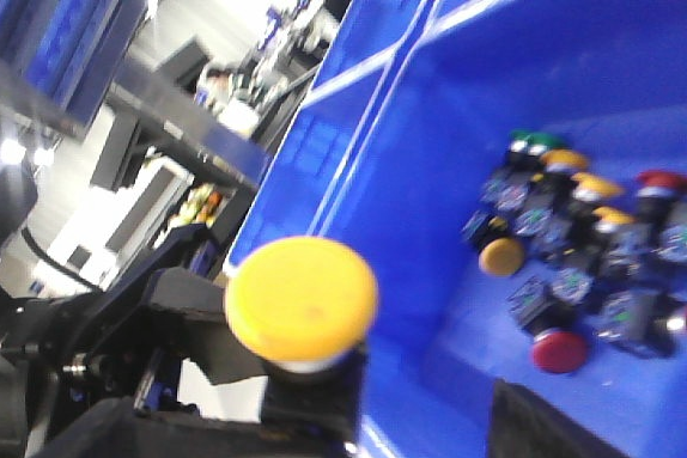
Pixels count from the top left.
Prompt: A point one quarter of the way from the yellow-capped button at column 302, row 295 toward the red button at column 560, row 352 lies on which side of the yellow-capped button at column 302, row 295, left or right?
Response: right

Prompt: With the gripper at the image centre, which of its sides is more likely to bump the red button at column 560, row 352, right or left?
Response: right

